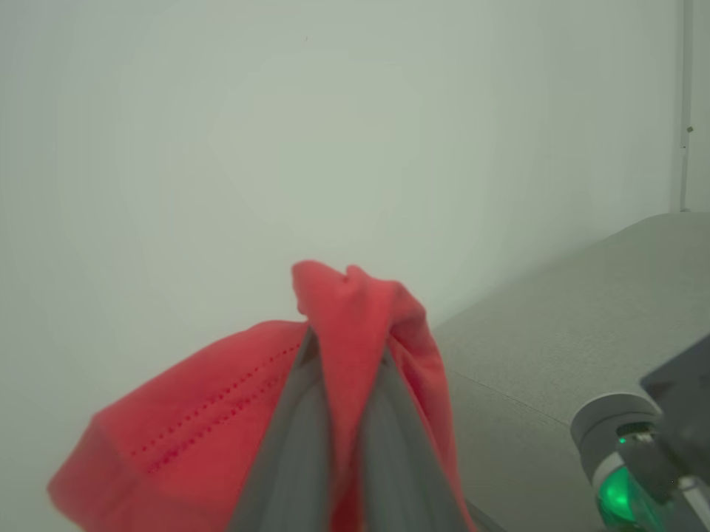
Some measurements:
How far into the scene is pixel column 472, row 438, counting from the camera?
Somewhere near 20.2 inches.
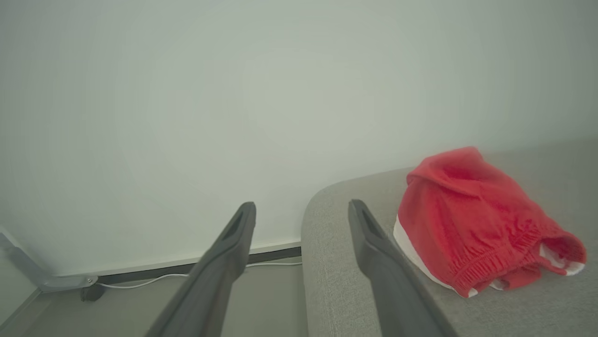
How far into the scene is the plain red garment near column 467, row 215, counting from the camera?
Somewhere near 8.5 inches.
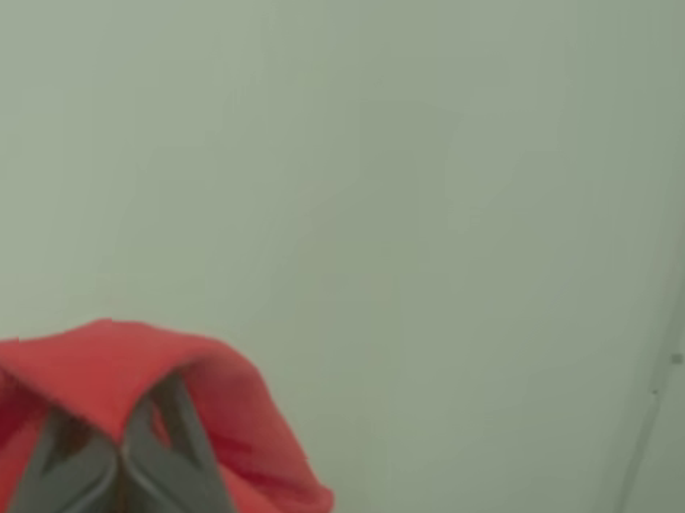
How far into the scene is pixel column 343, row 298, counting from the camera?
Somewhere near 29.6 inches.
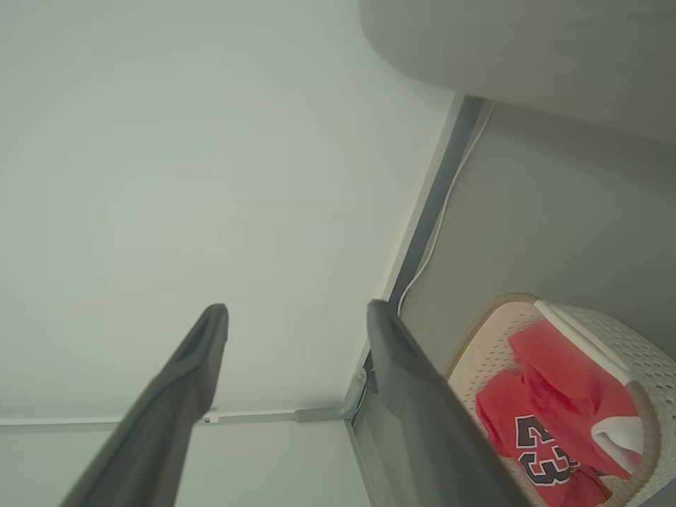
How far into the scene is the clothing near column 554, row 402, counting from the camera?
Somewhere near 16.7 inches.
